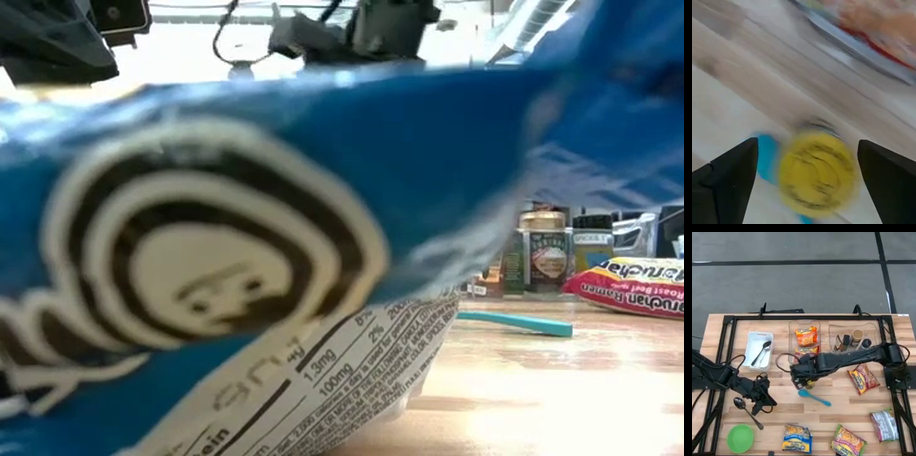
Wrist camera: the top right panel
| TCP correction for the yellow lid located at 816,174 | Right by 4 mm, down by 15 mm |
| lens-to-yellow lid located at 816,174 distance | 111 mm |
